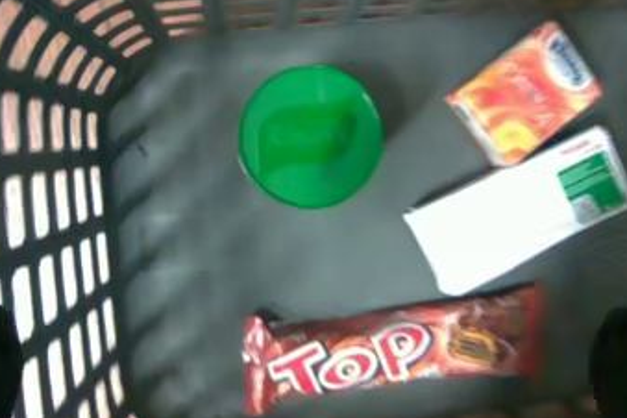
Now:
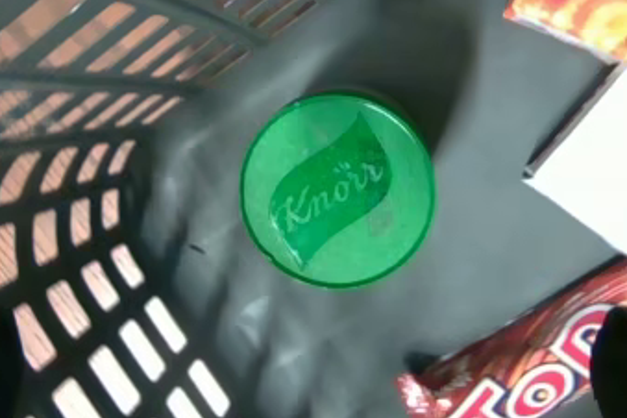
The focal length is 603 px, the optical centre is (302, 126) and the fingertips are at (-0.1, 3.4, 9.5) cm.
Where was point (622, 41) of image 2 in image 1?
[511, 149]
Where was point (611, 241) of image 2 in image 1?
[443, 280]
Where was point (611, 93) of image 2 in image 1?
[486, 182]
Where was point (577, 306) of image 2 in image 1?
[400, 318]
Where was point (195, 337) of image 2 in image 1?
[107, 215]
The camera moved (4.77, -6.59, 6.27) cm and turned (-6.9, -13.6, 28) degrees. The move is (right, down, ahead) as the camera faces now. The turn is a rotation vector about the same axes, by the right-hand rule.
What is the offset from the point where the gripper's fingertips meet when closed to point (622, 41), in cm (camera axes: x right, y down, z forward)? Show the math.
Match in image 1: (511, 149)
Lens distortion: small
Corrected for the turn = (511, 149) rotated by (6.9, 13.6, -28) degrees = (653, -75)
Disparity in y = -75 - 41 = -116 px
Pixels from centre = -75 - 126 = -201 px
Depth = (focal length · move down - pixels from centre · move ahead) / disparity = (603 · (-6.59) - (-201) · 6.27) / (-116) = (-3973.77 - (-1260.27)) / (-116) = -2713.5 / (-116) = 23.4 cm
Right of the camera = (x - centre x) · depth / focal length = (622 - 302) · 23.4 / 603 = 12.4 cm
Down from the camera = (y - centre y) · depth / focal length = (41 - 126) · 23.4 / 603 = -3.3 cm
Offset = (right, down, depth) - fingertips = (12.4, -3.3, 23.4) - (-0.1, 3.4, 9.5) = (12.5, -6.7, 13.9) cm
Would the fingertips close on that exact spot? no
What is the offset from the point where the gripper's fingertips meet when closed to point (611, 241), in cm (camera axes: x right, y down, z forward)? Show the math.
Match in image 1: (443, 280)
Lens distortion: small
Corrected for the turn = (443, 280) rotated by (6.9, 13.6, -28) degrees = (642, 92)
Disparity in y = 92 - 241 = -149 px
Pixels from centre = 92 - 126 = -34 px
Depth = (focal length · move down - pixels from centre · move ahead) / disparity = (603 · (-6.59) - (-34) · 6.27) / (-149) = (-3973.77 - (-213.18)) / (-149) = -3760.59 / (-149) = 25.2 cm
Right of the camera = (x - centre x) · depth / focal length = (611 - 302) · 25.2 / 603 = 12.9 cm
Down from the camera = (y - centre y) · depth / focal length = (241 - 126) · 25.2 / 603 = 4.8 cm
Offset = (right, down, depth) - fingertips = (12.9, 4.8, 25.2) - (-0.1, 3.4, 9.5) = (13.0, 1.4, 15.7) cm
Would the fingertips close on that exact spot? no
